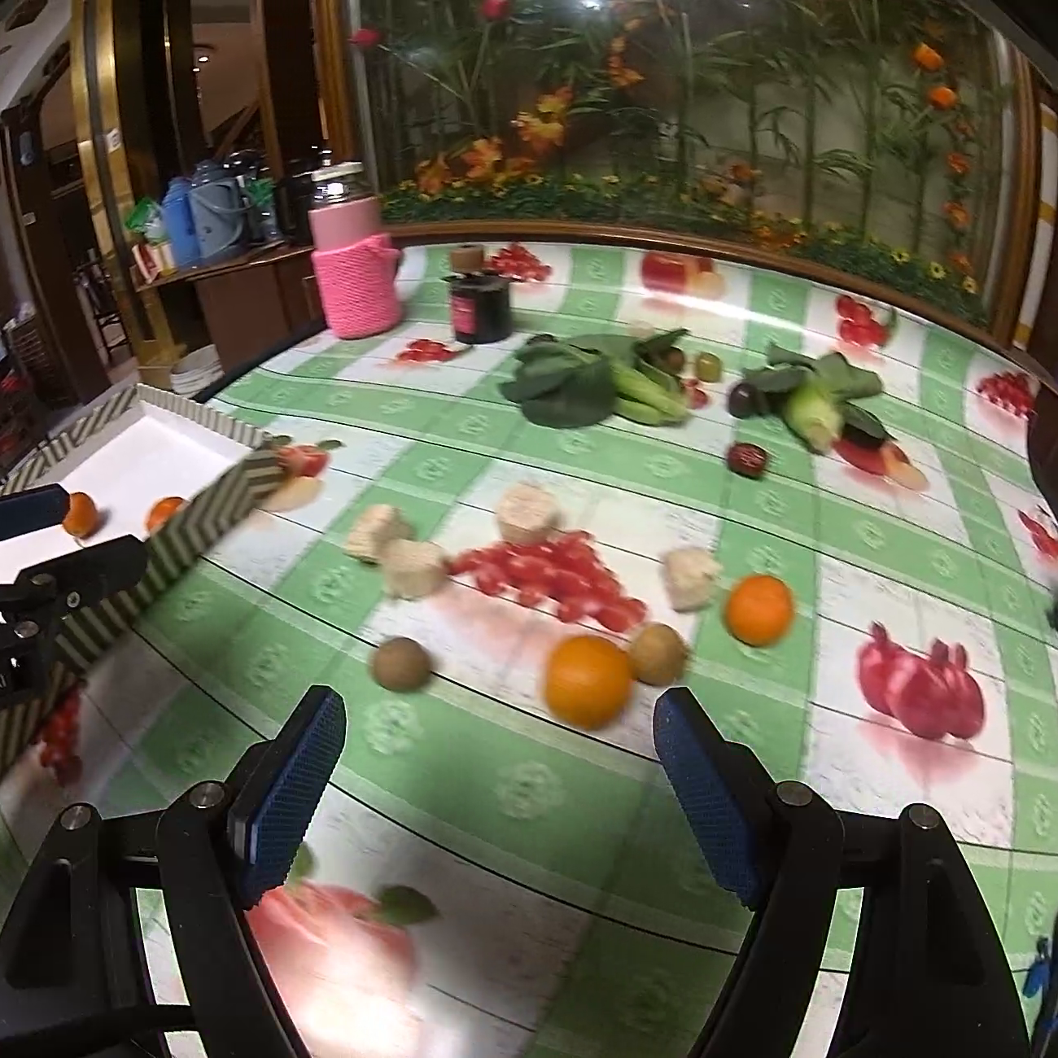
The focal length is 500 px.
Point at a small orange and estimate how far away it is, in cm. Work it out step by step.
Pixel: (589, 674)
Endpoints: (583, 728), (594, 635)
Size in the image = √((594 - 583)² + (728 - 635)²) = 94 px
Real size ≈ 3.3 cm
Depth = focal length · real size / size in the image = 500 · 3.3 / 94 = 17.6 cm
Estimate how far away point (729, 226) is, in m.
0.89
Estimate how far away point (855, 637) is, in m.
0.19
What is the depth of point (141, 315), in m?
1.59
